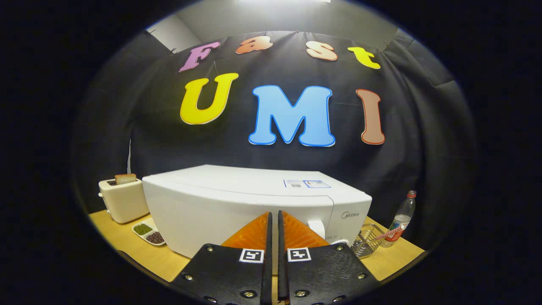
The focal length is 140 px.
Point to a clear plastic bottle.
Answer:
(401, 220)

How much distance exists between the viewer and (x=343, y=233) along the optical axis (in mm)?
162

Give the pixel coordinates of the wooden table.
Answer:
[131,250]

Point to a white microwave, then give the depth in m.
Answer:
(237,203), 0.152 m

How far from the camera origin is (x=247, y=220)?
6.00 inches

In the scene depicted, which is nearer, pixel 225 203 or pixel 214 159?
pixel 225 203

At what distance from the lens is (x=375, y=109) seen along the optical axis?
45.7cm

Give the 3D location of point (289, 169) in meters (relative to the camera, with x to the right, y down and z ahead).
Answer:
(0.053, 0.047, 0.494)

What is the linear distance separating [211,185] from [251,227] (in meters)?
0.115

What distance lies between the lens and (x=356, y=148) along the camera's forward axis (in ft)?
1.547

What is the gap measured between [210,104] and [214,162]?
0.944ft

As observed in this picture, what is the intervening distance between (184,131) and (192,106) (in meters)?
0.138

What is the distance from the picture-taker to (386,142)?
453 mm

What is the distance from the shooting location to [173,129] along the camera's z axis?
523 mm

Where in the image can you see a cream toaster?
(123, 201)

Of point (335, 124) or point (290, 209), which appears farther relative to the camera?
point (335, 124)

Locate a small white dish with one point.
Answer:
[149, 233]

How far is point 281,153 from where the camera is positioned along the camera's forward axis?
1.630 ft

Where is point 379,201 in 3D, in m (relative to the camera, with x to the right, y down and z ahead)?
(0.475, 0.227, 0.470)

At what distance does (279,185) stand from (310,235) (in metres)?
0.135

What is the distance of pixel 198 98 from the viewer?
52.3 centimetres

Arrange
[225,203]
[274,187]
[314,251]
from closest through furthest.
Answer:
1. [314,251]
2. [225,203]
3. [274,187]

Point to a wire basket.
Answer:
(367, 241)
